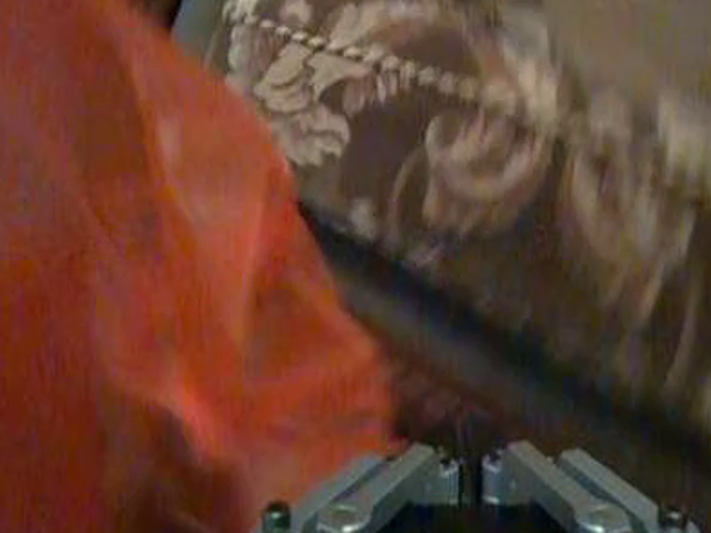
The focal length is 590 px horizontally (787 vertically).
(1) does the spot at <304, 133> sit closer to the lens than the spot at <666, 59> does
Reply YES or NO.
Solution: YES.
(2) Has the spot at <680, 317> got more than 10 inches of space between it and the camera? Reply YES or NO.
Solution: YES.
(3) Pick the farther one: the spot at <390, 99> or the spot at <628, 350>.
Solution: The spot at <390, 99> is the farther one.
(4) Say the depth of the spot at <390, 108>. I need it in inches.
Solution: Its depth is about 26.3 inches.
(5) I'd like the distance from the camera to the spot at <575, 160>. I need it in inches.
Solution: It's roughly 22.9 inches from the lens.
